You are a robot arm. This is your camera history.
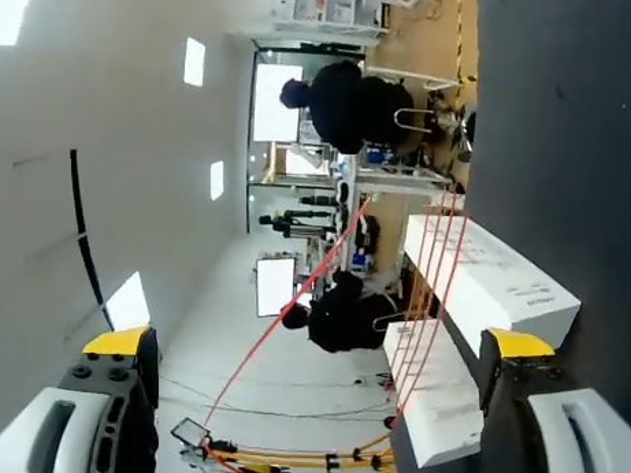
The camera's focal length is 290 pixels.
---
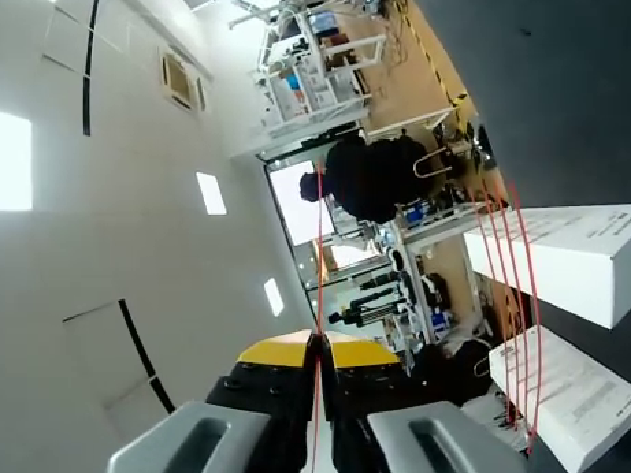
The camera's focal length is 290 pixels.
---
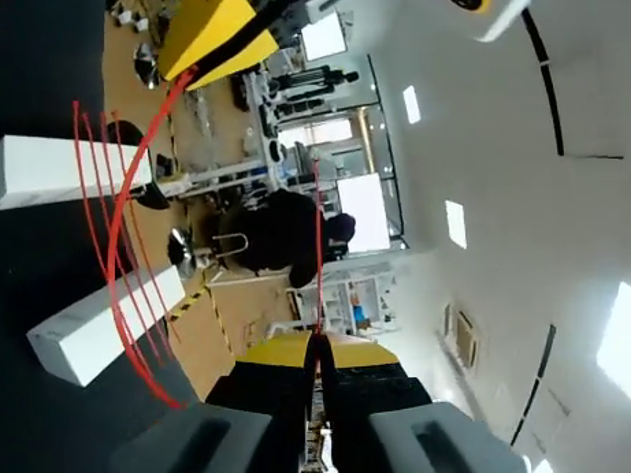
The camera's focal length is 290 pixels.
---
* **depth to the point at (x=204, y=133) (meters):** 2.43
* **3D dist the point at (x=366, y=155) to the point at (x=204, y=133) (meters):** 3.56
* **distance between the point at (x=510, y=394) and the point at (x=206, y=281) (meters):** 3.24
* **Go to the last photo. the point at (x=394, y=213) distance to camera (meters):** 5.60
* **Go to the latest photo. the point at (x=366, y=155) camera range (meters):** 5.30
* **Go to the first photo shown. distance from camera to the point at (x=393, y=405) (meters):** 2.47
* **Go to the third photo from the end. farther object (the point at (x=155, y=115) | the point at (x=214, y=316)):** point at (x=214, y=316)
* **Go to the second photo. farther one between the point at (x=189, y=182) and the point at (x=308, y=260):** point at (x=308, y=260)
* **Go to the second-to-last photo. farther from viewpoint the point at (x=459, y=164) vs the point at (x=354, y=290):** point at (x=354, y=290)
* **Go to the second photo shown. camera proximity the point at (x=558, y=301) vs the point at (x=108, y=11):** point at (x=558, y=301)
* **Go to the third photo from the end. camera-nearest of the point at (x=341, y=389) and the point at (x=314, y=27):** point at (x=341, y=389)
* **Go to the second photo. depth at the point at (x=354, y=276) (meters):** 5.75
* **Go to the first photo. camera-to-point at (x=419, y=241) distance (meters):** 0.40
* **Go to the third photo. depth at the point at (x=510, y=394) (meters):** 2.23
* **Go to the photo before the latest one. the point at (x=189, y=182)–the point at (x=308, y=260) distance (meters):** 3.29
